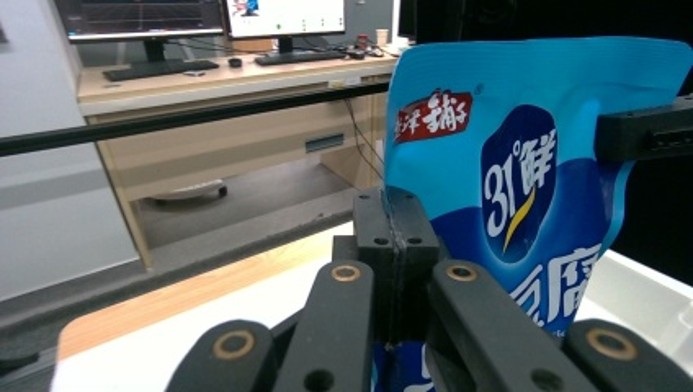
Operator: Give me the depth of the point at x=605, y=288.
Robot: 481 millimeters.
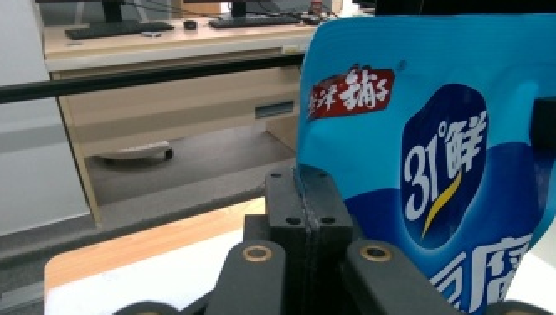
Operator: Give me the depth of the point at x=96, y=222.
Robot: 1517 millimeters.
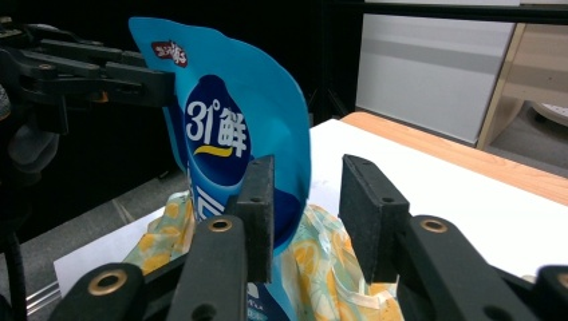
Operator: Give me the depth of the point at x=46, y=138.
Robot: 209 millimeters.
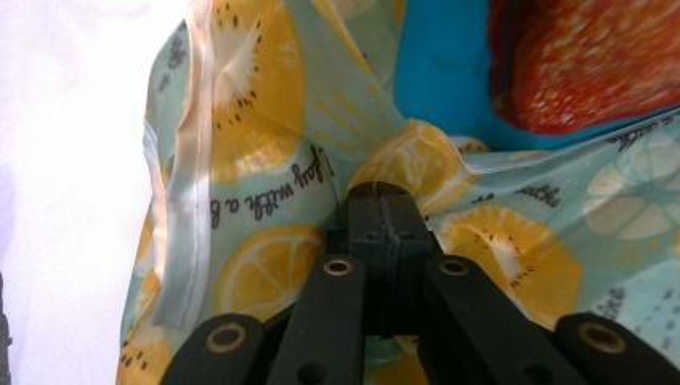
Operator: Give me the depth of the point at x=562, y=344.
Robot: 57 millimeters.
